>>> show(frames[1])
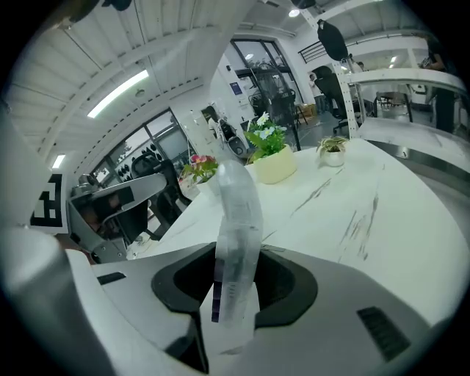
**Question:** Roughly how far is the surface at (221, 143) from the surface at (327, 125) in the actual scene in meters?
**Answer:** Approx. 2.51 meters.

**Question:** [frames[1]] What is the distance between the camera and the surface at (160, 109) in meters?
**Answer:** Approx. 2.45 meters.

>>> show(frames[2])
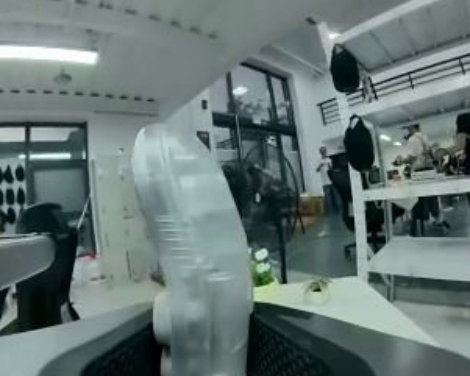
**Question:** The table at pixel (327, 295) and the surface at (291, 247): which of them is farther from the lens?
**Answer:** The surface at (291, 247).

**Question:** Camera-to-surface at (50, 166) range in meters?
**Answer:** Approx. 2.97 meters.

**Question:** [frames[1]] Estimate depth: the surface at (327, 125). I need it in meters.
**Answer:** Approx. 1.93 meters.

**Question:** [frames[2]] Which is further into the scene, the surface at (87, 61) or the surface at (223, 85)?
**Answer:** The surface at (223, 85).

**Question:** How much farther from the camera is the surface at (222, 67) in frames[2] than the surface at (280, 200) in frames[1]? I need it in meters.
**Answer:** 2.45 meters.

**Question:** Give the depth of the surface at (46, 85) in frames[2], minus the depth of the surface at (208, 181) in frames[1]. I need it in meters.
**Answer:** 2.14 meters.

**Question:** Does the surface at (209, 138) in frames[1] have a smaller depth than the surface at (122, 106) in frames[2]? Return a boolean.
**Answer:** True

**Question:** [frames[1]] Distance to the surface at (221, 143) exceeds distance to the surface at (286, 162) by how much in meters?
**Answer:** Approx. 2.02 meters.

